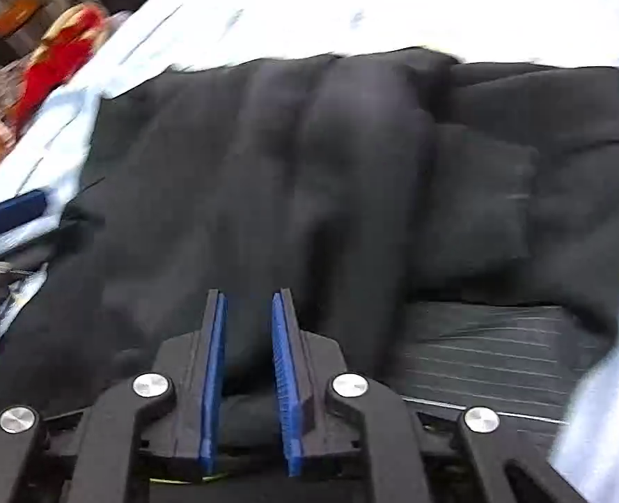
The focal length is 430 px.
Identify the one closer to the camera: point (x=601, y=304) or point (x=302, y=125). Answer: point (x=601, y=304)
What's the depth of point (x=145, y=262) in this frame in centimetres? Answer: 22.2
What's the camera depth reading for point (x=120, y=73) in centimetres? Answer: 45.4
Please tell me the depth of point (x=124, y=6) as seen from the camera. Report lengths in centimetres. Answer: 162.2
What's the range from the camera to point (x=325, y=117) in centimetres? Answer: 19.0
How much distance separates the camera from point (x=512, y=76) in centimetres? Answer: 20.4
